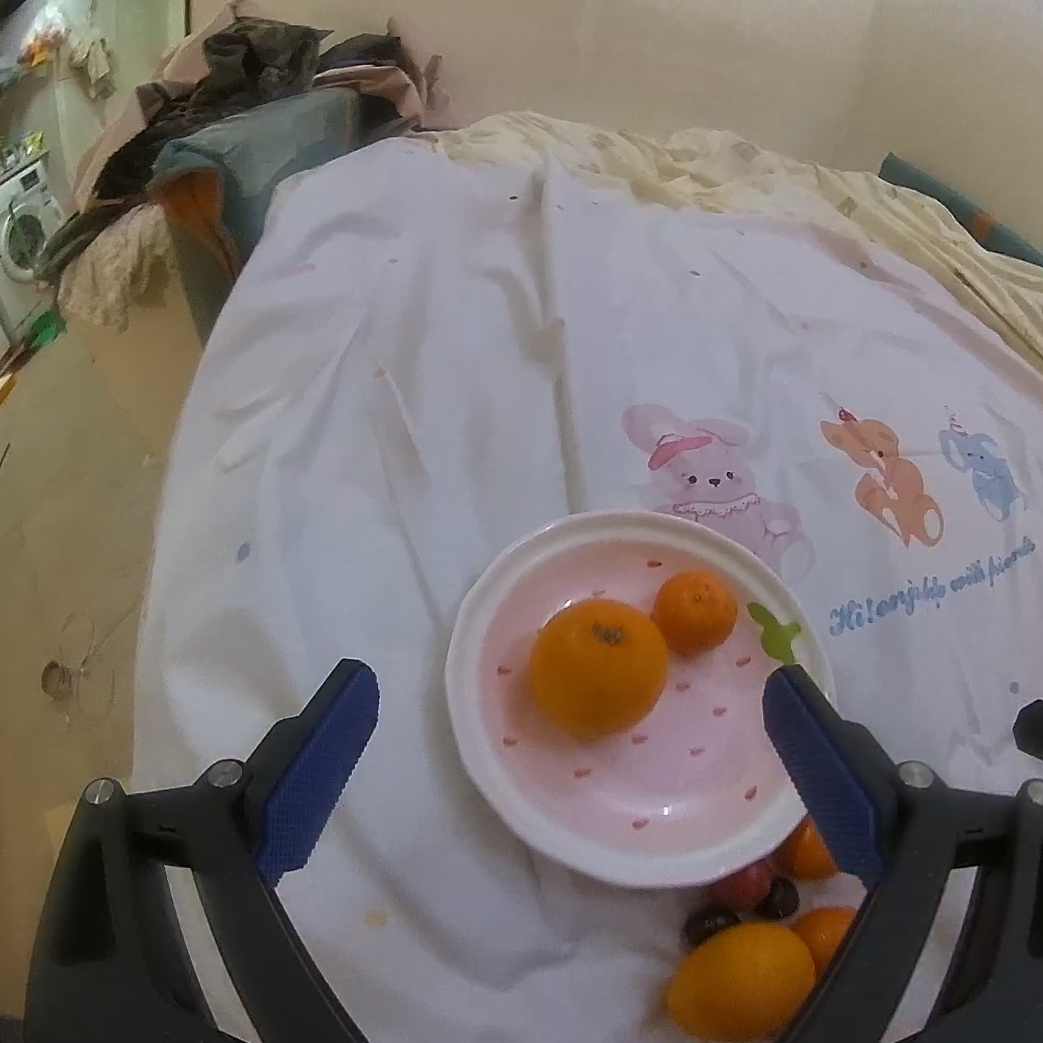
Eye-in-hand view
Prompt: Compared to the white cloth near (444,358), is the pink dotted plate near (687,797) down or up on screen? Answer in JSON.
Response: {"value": "down"}

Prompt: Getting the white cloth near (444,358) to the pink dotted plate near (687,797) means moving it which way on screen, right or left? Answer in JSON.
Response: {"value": "right"}

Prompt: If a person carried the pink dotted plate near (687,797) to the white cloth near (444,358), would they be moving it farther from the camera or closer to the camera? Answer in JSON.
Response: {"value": "farther"}

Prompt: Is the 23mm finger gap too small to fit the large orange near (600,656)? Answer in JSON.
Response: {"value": true}

